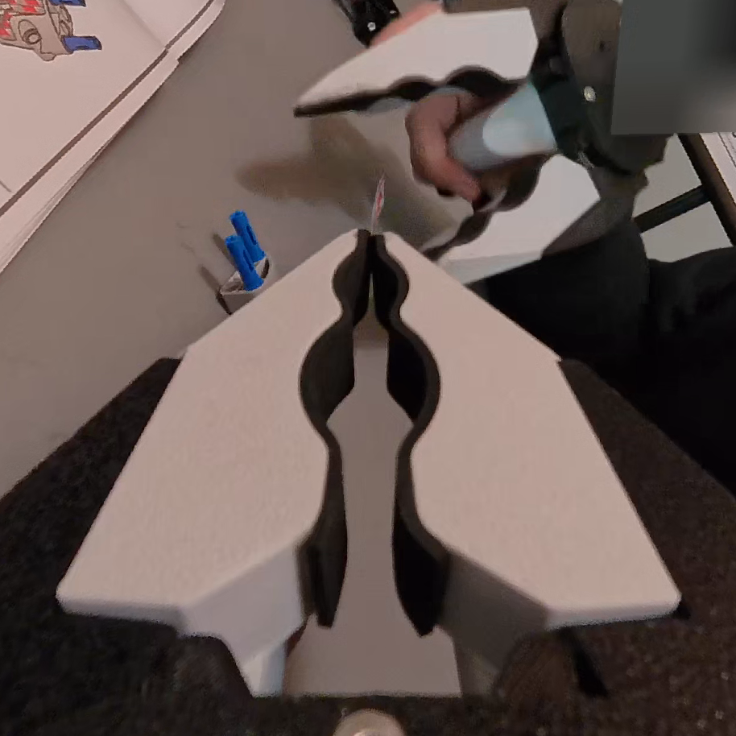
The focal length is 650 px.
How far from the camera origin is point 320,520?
7.5 cm

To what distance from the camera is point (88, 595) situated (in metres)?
0.068

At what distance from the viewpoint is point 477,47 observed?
217 mm

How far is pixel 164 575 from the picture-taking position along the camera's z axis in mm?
70

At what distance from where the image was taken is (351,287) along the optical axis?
0.390 feet

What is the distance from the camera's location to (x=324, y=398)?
10.2 cm

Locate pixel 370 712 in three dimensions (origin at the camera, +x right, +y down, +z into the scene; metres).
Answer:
(0.000, 0.027, 0.056)

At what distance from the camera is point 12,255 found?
0.455 feet

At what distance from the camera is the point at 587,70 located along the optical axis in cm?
23.9

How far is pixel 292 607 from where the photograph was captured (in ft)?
0.242

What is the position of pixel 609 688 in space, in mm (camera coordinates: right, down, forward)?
(22, 28, 61)
